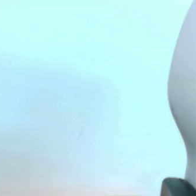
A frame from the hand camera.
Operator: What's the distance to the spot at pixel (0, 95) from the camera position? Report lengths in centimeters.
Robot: Somewhere near 24.3 centimeters.
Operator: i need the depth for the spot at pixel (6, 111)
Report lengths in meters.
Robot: Roughly 0.251 meters.
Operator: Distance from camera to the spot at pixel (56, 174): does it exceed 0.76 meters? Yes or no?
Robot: no
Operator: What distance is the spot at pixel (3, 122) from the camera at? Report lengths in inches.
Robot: Depth: 10.0 inches.
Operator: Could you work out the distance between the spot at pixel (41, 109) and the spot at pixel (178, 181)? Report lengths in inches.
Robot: Estimated: 6.7 inches.
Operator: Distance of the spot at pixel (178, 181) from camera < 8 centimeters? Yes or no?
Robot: no
